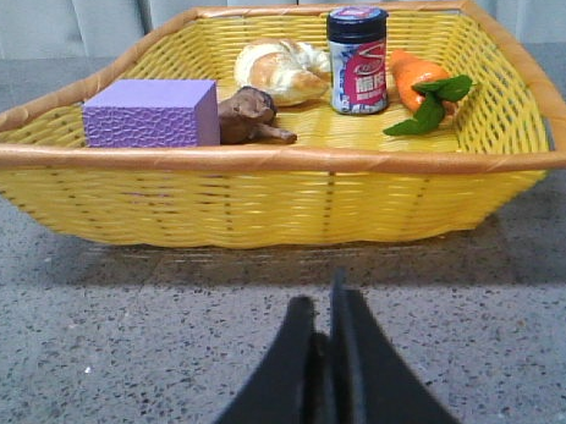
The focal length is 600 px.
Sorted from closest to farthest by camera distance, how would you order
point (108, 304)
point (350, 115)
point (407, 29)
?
1. point (108, 304)
2. point (350, 115)
3. point (407, 29)

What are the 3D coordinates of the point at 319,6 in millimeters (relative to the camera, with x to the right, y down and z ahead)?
(36, -205, 590)

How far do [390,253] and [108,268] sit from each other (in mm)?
147

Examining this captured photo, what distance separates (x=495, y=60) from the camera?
15.65 inches

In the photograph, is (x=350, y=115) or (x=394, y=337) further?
(x=350, y=115)

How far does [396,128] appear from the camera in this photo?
43.5 cm

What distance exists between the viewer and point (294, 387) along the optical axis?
0.269ft

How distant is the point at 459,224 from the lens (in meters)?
0.284

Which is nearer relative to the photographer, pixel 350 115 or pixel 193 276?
pixel 193 276

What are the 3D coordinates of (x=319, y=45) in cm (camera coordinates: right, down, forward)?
(3.7, -16.8, 59.9)

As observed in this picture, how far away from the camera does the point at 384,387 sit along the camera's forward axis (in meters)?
0.081

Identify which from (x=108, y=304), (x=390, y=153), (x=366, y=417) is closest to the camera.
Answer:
(x=366, y=417)

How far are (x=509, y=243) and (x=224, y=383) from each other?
0.164 m

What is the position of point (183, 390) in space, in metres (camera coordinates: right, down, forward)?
(-0.038, 0.068, 0.238)

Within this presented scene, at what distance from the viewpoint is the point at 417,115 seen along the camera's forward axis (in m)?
0.426

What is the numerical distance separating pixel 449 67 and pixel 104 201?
36.5 centimetres

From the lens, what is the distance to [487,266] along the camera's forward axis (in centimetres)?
29.3

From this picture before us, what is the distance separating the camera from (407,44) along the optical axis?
1.934ft

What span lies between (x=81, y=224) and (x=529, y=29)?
0.605 m

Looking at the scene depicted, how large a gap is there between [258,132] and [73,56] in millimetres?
475

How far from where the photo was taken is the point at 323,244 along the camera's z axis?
322 mm

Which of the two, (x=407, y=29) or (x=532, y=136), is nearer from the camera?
(x=532, y=136)

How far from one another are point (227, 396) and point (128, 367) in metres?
0.046
